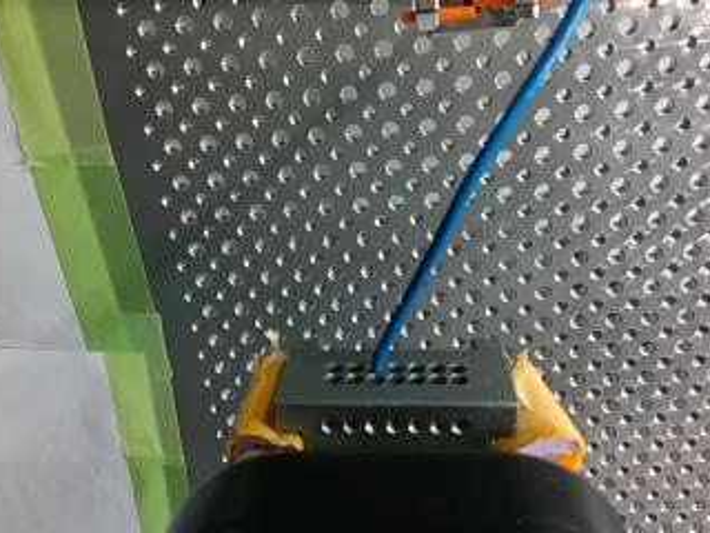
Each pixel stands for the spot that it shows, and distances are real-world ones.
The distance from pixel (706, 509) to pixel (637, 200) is 222 mm.
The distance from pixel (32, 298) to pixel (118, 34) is 172 mm.
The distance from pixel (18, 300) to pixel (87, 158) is 108 mm.
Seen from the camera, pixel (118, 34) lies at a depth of 355 mm.
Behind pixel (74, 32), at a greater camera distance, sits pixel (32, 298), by 64 mm.
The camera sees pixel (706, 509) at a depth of 429 mm.
